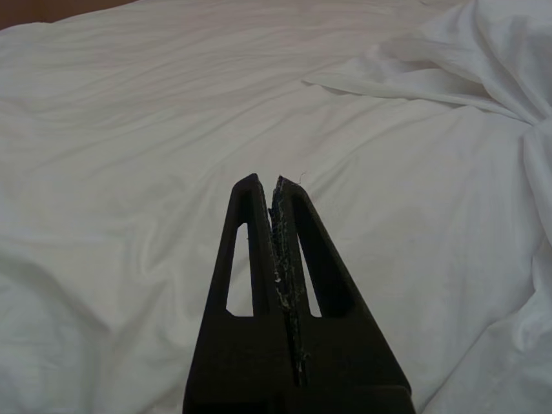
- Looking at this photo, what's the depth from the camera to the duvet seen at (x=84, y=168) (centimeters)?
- 40.9 centimeters
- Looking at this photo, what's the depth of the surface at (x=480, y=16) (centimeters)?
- 54.5 centimeters
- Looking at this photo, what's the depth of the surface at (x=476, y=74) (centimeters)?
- 52.1 centimeters
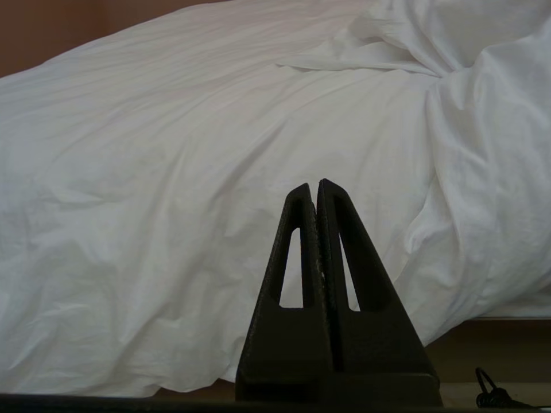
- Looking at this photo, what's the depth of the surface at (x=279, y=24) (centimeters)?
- 103.3 centimeters
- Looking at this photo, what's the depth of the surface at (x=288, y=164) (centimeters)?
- 44.6 centimeters
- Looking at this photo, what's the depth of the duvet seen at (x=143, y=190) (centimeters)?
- 46.1 centimeters
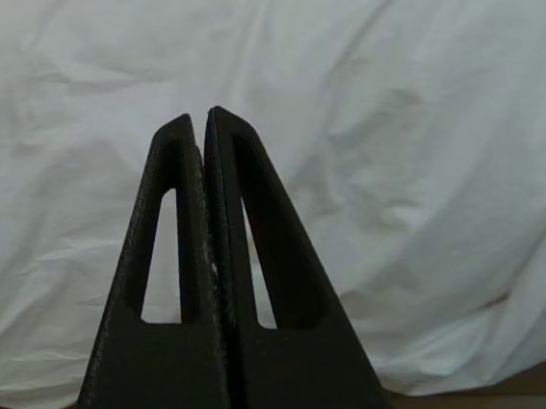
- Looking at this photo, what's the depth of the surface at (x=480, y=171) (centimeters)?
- 50.8 centimeters
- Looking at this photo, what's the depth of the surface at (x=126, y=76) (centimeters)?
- 47.8 centimeters
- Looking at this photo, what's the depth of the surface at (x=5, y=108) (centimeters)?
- 46.6 centimeters
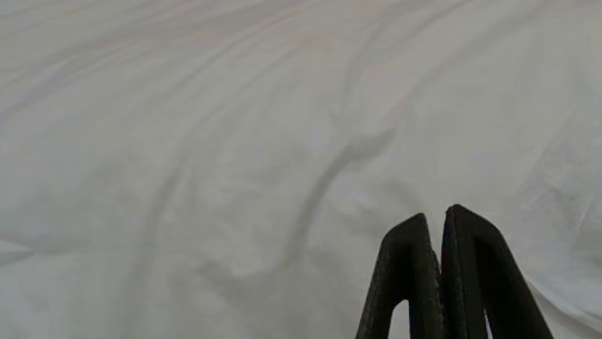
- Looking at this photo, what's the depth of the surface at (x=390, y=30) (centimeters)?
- 54.6 centimeters
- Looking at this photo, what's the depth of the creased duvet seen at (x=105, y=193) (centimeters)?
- 48.0 centimeters
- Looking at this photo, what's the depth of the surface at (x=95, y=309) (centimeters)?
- 45.2 centimeters
